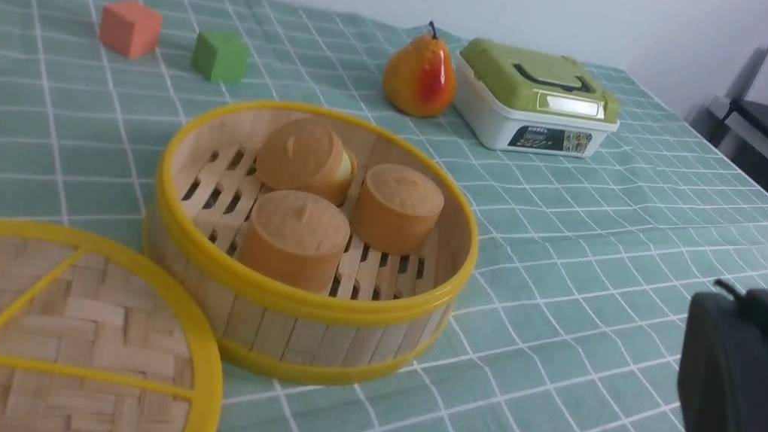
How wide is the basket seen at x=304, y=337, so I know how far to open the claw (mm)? 191mm
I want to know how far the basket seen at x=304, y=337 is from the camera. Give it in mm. The basket seen at x=304, y=337 sits about 387mm away.
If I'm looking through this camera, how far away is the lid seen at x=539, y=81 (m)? Roughly 0.770m.
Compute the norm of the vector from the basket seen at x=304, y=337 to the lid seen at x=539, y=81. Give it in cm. 46.4cm or so.
